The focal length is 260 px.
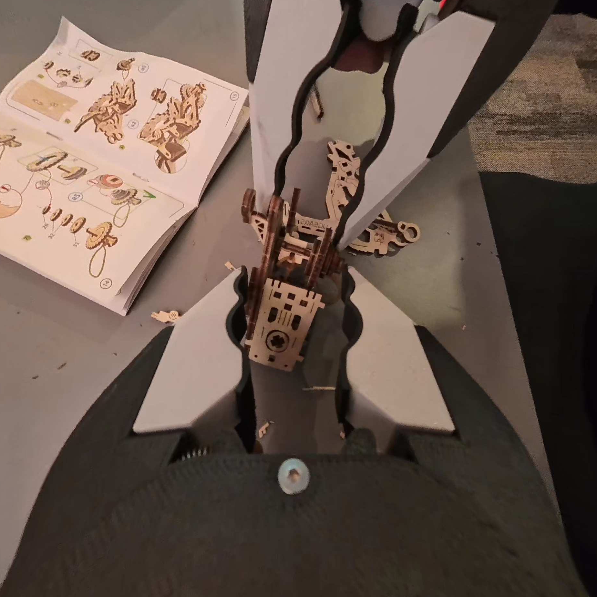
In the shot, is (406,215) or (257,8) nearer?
(257,8)

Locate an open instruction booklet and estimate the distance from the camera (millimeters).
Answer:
(86, 173), 172 millimeters

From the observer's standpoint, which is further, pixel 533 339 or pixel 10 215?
pixel 533 339

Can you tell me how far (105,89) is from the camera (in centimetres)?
18.6

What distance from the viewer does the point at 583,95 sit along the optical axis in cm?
115.5

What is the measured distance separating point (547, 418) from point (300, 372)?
0.16 meters

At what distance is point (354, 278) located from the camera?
0.12m

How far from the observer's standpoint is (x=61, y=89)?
0.19m

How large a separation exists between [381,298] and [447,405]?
0.156 feet

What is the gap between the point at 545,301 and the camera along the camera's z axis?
19.0cm

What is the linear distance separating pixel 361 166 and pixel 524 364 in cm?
17.3

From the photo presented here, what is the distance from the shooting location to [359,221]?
12.9cm

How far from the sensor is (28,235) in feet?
0.49

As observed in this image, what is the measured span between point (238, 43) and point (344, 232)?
21.0 centimetres

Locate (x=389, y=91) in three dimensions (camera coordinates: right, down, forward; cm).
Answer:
(3.6, -8.1, 10.1)

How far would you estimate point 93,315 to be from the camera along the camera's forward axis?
0.16 metres

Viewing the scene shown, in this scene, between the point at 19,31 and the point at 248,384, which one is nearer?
the point at 248,384

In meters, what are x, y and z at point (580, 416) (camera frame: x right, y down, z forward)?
(0.184, 0.077, 0.172)

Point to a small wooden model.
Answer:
(288, 287)
